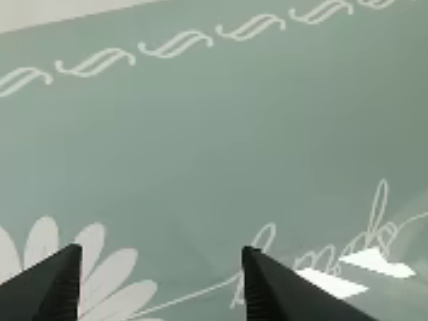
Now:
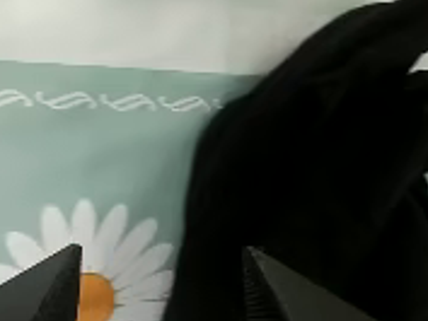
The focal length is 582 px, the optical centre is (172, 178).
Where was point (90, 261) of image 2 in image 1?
hidden
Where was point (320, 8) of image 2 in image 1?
out of view
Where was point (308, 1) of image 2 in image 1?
out of view
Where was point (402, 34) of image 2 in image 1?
out of view
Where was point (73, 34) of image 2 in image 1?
out of view
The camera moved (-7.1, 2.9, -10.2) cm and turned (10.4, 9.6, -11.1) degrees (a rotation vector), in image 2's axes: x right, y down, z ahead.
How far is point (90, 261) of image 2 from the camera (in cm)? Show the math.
Match in image 1: hidden, so can't triangulate
Depth ≈ 32.1 cm
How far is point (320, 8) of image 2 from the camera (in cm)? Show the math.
Match in image 1: out of view, so can't triangulate
Depth ≈ 36.2 cm
